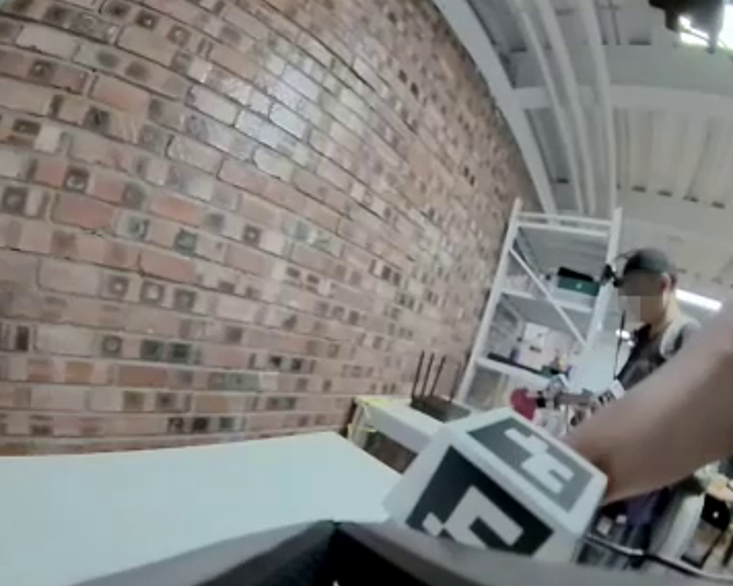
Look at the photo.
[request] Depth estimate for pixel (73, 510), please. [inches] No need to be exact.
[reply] About 7 in
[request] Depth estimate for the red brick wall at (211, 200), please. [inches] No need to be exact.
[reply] About 25 in
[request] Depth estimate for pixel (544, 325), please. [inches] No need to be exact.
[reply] About 86 in
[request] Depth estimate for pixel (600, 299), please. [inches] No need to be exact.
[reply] About 57 in
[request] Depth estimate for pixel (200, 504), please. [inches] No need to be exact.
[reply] About 11 in
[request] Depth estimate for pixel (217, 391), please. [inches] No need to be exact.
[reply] About 27 in
